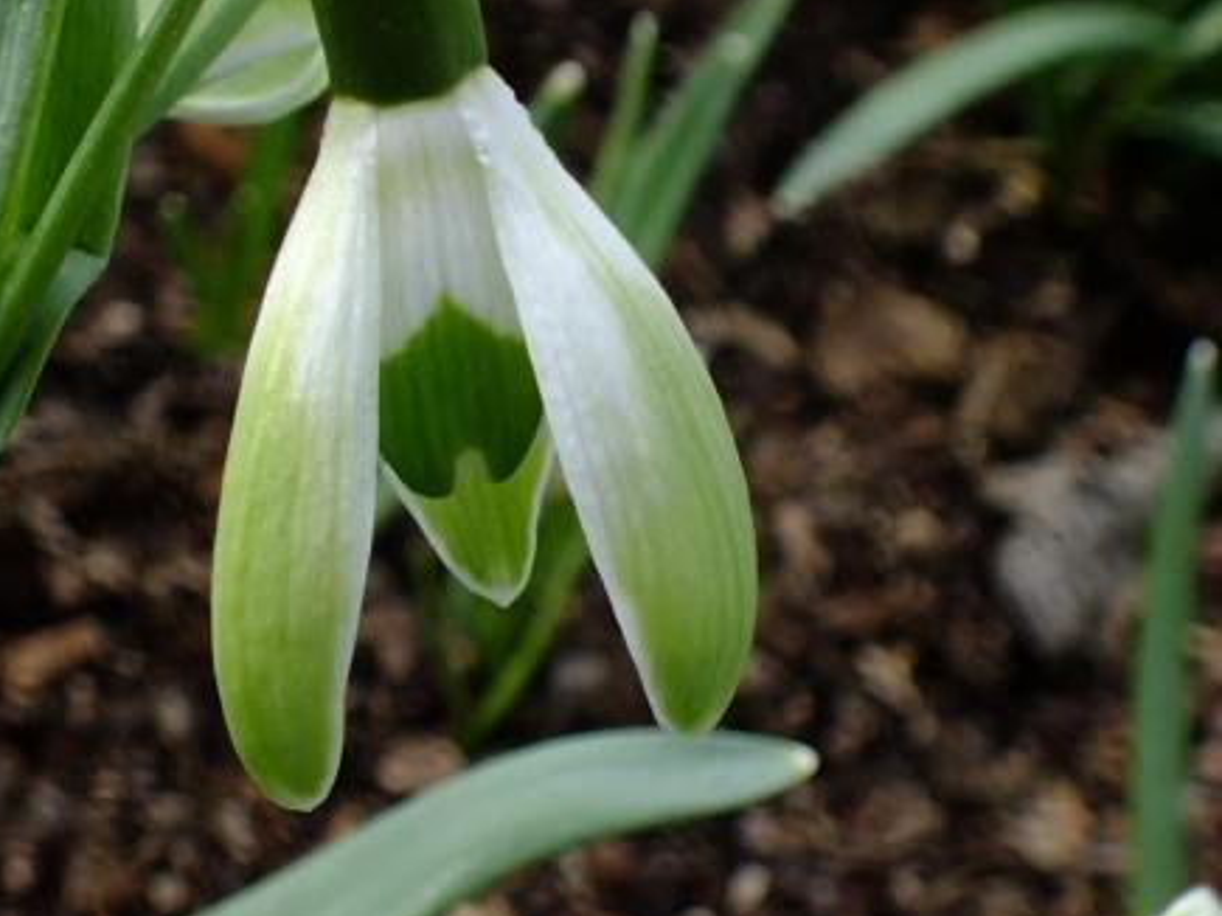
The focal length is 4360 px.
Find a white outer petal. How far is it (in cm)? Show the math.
Pixel: (301, 484)
Opposite edges: (273, 793), (341, 102)
Apparent size = √((341 - 273)² + (793 - 102)²) = 694 px
True size ≈ 2.2 cm
Distance from the camera = focal length · true size / apparent size = 4360 · 2.2 / 694 = 13.8 cm
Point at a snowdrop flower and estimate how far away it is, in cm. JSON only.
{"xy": [456, 358], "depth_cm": 14.4}
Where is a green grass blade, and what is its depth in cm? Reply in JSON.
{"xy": [1167, 647], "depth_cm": 21.2}
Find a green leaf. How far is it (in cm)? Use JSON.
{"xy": [476, 841], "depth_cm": 16.8}
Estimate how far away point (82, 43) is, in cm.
14.9
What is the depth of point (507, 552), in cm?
15.2
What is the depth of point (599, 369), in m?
0.14
